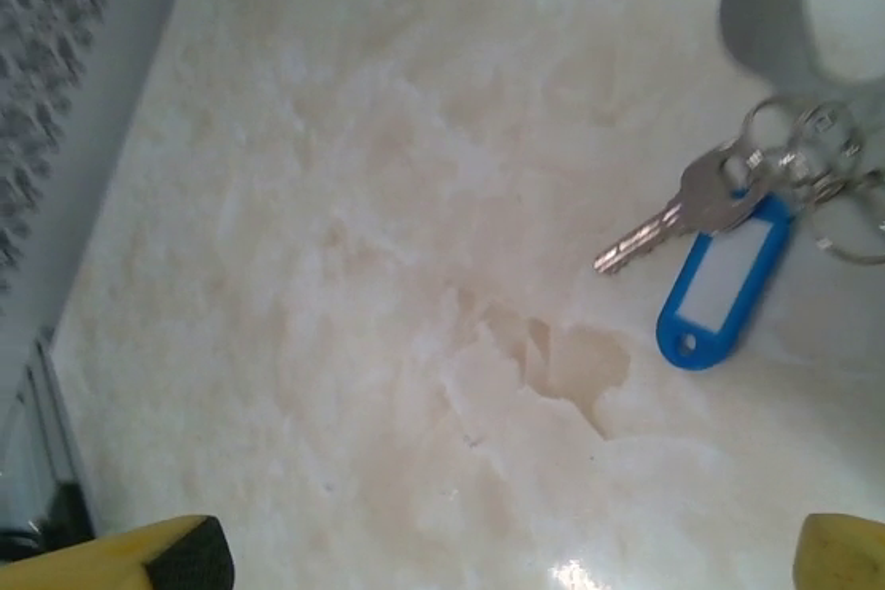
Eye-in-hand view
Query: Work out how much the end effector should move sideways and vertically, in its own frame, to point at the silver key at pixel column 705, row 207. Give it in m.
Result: 0.052 metres right, 0.025 metres up
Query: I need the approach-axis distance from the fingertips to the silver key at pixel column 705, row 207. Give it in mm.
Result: 92 millimetres
